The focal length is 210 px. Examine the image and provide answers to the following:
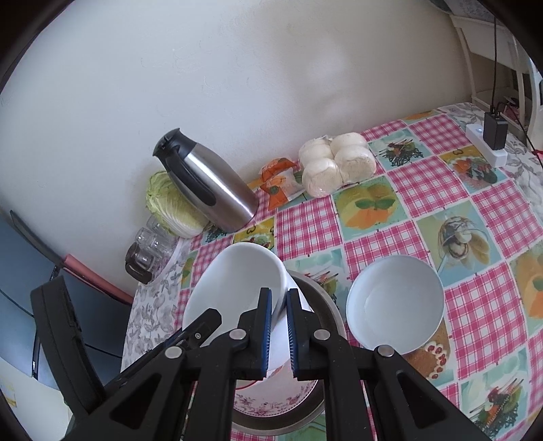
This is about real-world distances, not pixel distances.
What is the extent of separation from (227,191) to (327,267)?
26.6 centimetres

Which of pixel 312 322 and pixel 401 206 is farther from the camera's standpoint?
pixel 401 206

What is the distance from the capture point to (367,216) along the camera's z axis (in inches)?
12.88

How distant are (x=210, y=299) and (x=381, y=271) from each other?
0.642 ft

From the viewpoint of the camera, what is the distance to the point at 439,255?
22.5 centimetres

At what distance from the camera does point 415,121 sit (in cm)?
36.3

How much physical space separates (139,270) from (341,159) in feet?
2.18

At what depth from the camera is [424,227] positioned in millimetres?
259

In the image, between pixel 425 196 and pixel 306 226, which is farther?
pixel 306 226

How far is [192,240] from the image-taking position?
1.972ft

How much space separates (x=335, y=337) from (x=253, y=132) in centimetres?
54.4

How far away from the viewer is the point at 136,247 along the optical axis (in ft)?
1.95

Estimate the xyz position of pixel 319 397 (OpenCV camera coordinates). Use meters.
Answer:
(0.046, 0.166, 0.169)

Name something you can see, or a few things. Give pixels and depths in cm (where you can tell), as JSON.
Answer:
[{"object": "smaller white bowl", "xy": [395, 302], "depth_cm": 21.4}, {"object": "charger", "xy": [489, 139]}]

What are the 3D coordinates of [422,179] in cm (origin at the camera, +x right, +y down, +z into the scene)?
(26.4, -10.7, 29.5)

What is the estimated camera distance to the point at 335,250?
1.080 ft

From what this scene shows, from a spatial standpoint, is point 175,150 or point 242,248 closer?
point 242,248

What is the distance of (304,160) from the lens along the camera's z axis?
1.300 feet
